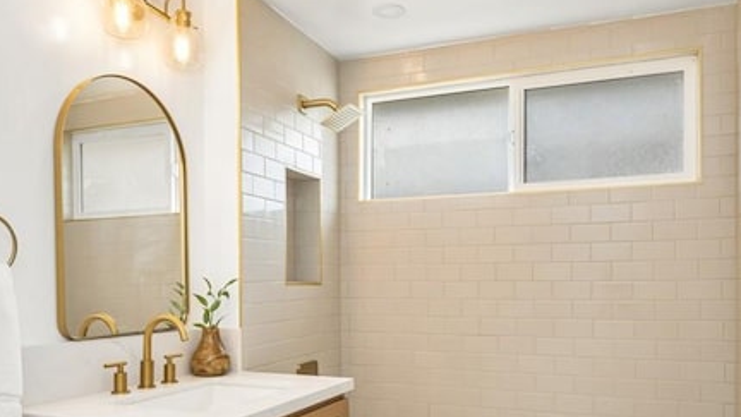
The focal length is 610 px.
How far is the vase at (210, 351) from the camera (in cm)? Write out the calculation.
Edges: (210, 325), (210, 377)
True span ≈ 19.1 cm
Span in pixels = 377 - 325 = 52 px
Depth = focal length · true span / span in pixels = 610 · 19.1 / 52 = 224.1 cm
